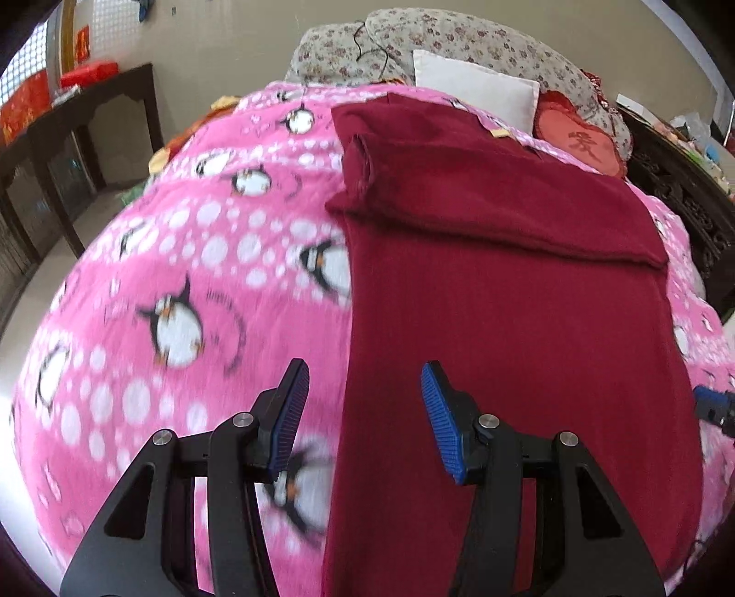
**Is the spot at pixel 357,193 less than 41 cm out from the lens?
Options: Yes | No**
Yes

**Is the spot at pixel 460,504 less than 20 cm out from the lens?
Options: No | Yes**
Yes

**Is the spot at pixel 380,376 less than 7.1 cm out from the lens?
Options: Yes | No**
No

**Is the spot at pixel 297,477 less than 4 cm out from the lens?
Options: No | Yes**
No

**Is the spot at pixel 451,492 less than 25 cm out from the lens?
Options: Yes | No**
Yes

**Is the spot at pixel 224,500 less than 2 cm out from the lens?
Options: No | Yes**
No

